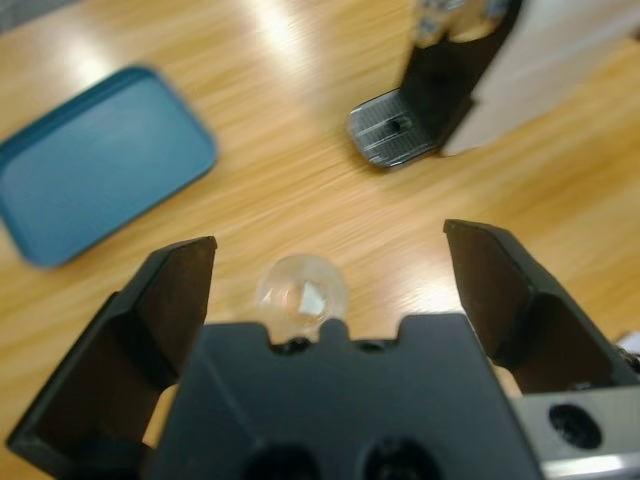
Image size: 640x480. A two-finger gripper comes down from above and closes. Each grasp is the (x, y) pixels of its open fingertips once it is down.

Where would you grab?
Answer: [[306, 275], [311, 248]]

